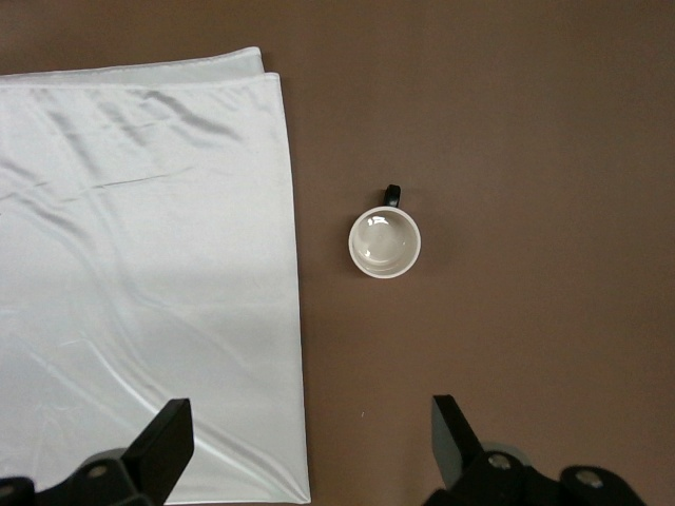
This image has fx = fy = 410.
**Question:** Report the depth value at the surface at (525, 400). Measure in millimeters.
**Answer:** 643 mm

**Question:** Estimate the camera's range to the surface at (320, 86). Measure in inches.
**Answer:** 23.7 in

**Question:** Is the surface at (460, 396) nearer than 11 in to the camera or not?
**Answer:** nope

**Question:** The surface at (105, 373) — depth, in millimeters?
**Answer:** 654 mm

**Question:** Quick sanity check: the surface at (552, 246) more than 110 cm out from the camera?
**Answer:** nope

